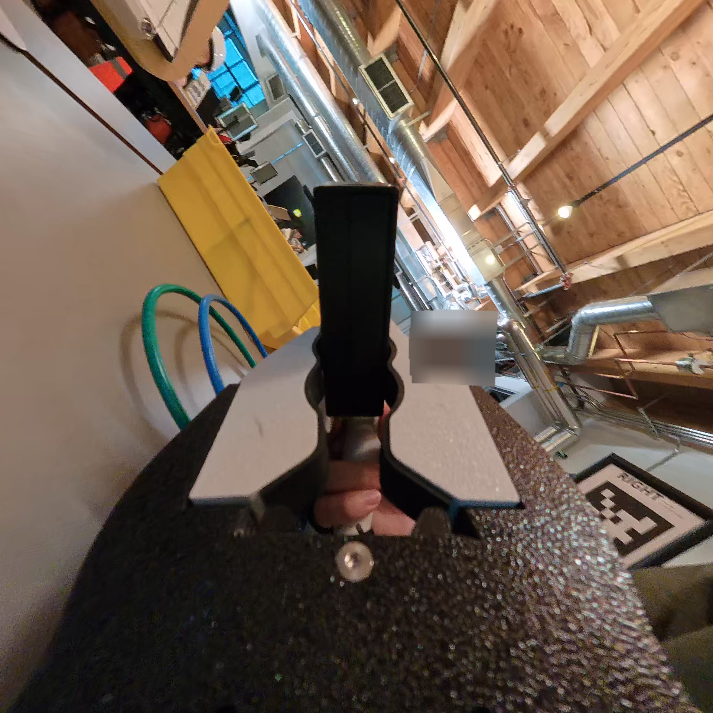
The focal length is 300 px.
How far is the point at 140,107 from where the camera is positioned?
7.388 feet

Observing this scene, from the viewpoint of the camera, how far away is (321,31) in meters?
3.688

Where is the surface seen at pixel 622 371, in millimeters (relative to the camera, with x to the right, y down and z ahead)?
(2670, 147, 3002)

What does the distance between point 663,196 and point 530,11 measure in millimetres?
1822

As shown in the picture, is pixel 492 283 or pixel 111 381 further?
pixel 492 283

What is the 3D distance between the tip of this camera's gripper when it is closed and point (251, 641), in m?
0.114

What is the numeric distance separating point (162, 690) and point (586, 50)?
3644 mm

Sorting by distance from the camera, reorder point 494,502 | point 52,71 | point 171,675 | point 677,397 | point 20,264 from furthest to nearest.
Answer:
point 677,397, point 52,71, point 20,264, point 494,502, point 171,675

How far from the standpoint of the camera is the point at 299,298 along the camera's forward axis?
353mm

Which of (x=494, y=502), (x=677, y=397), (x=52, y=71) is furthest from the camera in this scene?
(x=677, y=397)

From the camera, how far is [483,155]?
375.1cm

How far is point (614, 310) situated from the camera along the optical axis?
2.410m

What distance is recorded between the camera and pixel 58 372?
4.60 inches

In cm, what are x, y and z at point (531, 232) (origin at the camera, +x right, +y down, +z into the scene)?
(220.1, -155.8, 375.3)

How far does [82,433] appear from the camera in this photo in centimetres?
11.1

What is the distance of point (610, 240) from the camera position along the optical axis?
2.945 metres

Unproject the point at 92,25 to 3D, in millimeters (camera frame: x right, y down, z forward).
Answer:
(-2557, -3211, 2898)

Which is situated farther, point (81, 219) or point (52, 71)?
point (52, 71)

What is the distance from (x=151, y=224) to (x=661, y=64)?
3242 mm

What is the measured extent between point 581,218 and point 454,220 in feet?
4.223

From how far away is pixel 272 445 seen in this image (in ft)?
0.241

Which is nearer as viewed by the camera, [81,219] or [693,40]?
[81,219]

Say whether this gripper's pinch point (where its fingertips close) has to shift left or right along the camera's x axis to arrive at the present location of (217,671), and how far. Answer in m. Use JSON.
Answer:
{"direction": "left", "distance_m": 0.017}

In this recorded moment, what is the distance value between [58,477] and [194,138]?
430.4cm

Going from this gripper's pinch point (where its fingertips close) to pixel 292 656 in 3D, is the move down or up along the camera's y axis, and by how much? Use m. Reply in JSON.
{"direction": "down", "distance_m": 0.050}

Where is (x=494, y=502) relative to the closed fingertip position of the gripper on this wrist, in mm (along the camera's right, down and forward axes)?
(29, 41, -82)

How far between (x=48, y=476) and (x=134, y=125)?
0.645 meters
